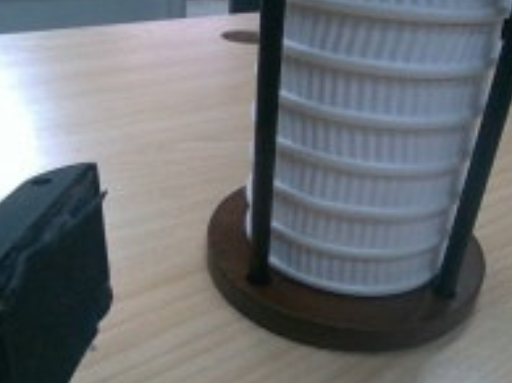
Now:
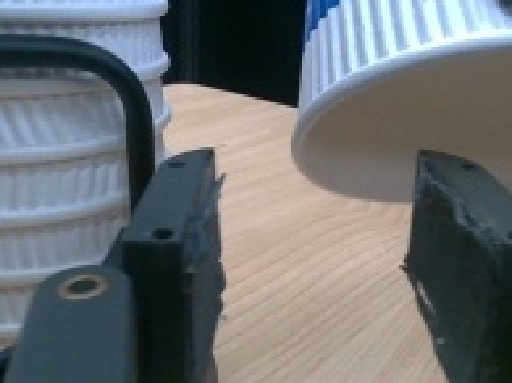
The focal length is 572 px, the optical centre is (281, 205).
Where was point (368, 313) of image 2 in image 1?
out of view
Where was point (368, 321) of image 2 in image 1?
out of view
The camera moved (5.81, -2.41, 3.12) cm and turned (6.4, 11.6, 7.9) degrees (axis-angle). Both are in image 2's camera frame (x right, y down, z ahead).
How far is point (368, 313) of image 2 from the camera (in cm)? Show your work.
In image 1: out of view, so can't triangulate
Depth: about 25.8 cm
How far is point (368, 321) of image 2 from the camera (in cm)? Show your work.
In image 1: out of view, so can't triangulate
Depth: about 25.2 cm
